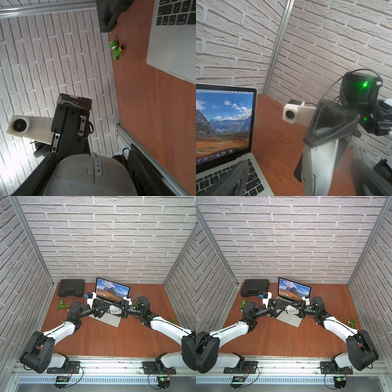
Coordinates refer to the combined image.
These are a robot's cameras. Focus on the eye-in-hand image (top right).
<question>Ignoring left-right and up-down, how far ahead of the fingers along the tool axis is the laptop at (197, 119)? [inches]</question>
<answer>5.8 in</answer>
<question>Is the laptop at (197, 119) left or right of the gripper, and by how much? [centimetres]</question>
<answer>left by 23.9 cm</answer>
